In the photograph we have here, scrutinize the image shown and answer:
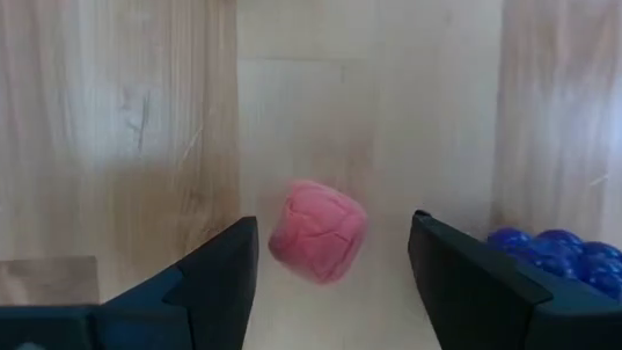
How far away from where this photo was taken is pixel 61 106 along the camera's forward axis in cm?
10.4

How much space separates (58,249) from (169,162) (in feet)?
0.138

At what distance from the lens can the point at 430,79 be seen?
0.408 ft

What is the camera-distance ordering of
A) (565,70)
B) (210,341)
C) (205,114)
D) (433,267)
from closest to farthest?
(210,341), (433,267), (205,114), (565,70)

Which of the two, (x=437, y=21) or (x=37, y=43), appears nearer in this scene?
(x=37, y=43)

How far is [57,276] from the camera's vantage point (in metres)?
0.110

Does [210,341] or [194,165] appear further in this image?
[194,165]

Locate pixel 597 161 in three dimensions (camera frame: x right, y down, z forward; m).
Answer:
(0.105, -0.005, 0.141)

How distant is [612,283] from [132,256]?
0.139 metres

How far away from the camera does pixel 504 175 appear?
0.135m

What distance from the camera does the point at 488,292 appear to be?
0.230 feet

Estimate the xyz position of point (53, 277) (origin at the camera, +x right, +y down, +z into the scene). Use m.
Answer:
(-0.078, 0.031, 0.110)

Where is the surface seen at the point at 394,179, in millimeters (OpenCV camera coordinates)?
(28, 1, 127)

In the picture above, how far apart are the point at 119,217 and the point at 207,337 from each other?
63 millimetres

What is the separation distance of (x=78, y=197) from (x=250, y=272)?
5.9 centimetres

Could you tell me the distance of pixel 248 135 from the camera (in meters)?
0.116

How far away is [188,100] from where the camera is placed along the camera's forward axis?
111mm

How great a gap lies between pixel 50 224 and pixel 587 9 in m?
0.190

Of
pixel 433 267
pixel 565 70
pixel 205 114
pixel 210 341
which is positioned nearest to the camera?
pixel 210 341

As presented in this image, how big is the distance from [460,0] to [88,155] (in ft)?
0.415

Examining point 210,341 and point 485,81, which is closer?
point 210,341

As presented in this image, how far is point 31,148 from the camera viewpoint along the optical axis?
0.104m

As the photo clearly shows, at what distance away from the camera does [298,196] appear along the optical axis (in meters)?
0.112
